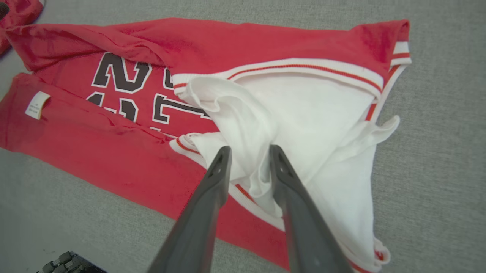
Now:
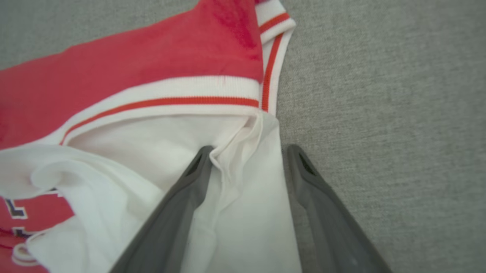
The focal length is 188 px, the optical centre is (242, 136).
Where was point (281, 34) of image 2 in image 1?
[399, 65]
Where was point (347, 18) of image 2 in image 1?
[445, 72]
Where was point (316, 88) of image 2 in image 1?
[411, 108]
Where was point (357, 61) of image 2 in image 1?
[444, 101]
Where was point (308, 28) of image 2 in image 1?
[417, 69]
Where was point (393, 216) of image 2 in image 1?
[438, 207]
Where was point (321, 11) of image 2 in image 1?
[429, 62]
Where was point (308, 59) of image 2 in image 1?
[411, 89]
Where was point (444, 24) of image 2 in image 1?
out of view
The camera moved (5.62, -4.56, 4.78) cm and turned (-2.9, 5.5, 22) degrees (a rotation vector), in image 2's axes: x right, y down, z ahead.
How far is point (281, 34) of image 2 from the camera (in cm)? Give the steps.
Same point in image 1: (399, 65)
Lens distortion: too large to triangulate
Estimated depth ≈ 9.8 cm
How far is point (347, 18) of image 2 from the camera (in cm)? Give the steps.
Same point in image 1: (445, 72)
Lens distortion: too large to triangulate
Estimated depth ≈ 9.6 cm
